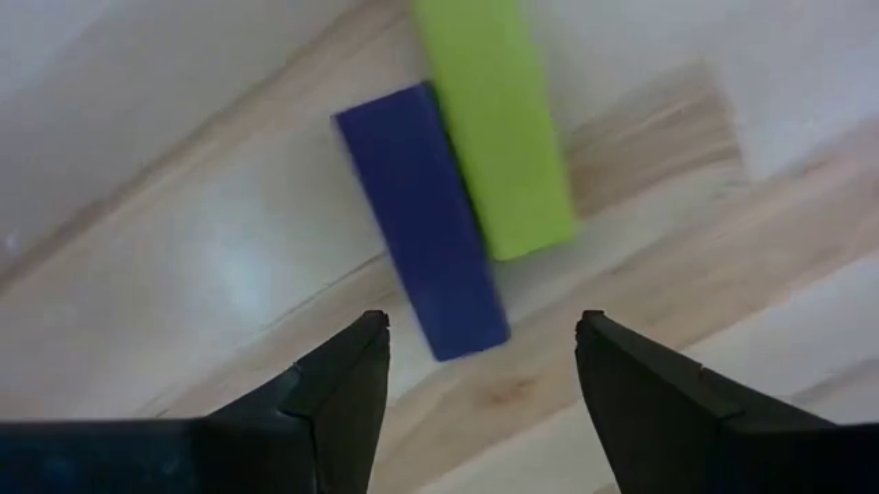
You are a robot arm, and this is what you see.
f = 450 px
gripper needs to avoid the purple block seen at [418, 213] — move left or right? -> right
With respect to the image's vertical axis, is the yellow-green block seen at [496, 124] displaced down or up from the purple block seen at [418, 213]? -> up
